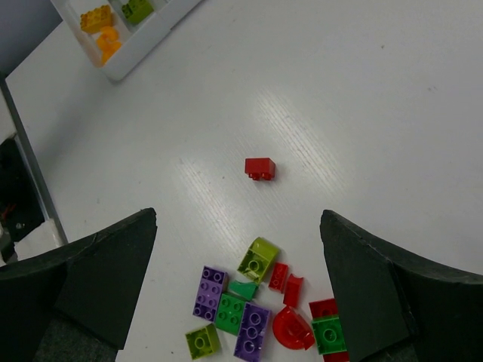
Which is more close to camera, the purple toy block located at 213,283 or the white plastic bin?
purple toy block
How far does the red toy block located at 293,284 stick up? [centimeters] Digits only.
1.8
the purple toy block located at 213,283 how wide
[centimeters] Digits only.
3.0
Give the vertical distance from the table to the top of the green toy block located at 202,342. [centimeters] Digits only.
2.2
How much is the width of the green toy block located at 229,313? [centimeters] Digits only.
3.1
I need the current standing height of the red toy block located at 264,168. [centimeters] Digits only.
3.1
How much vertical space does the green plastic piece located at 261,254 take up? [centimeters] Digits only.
2.3
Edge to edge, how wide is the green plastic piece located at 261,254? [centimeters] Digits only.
3.1
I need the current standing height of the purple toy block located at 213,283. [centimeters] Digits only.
2.2
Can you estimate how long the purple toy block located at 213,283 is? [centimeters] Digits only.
5.9
